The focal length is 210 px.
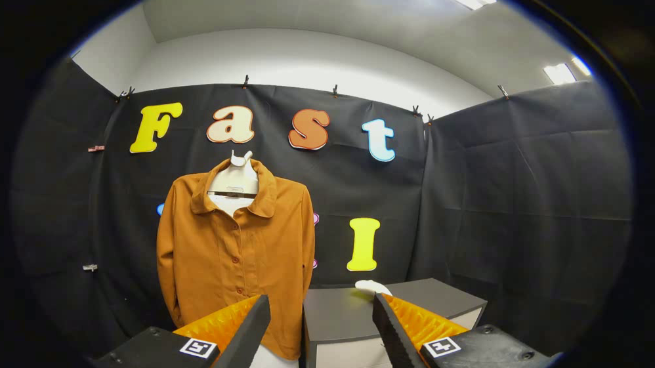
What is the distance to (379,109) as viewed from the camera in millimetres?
1189

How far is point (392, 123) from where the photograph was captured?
1.20 m

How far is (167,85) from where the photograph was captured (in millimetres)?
851

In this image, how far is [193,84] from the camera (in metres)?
0.90

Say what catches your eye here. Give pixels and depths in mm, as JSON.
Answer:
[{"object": "grey cabinet", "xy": [342, 315], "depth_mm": 443}, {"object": "rust-orange buttoned shirt", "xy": [237, 258], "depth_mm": 469}, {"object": "white mannequin torso", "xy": [234, 182], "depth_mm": 526}]

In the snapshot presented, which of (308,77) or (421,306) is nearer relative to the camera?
(421,306)

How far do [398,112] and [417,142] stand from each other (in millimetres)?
240

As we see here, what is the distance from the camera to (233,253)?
0.47 meters

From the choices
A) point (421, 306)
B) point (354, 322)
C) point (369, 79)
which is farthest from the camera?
point (369, 79)

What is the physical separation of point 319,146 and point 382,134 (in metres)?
0.39

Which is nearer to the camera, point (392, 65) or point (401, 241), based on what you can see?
point (401, 241)

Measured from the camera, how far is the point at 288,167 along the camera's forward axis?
97.8 cm

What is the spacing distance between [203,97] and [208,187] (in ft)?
2.46

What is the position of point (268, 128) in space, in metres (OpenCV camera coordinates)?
(-0.280, -0.308, 0.974)

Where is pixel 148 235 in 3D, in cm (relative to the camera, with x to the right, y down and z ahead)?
(-80.8, 23.2, 69.2)

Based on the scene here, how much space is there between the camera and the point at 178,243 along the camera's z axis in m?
0.43

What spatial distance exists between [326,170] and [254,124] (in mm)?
431

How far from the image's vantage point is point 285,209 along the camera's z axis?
1.783 ft
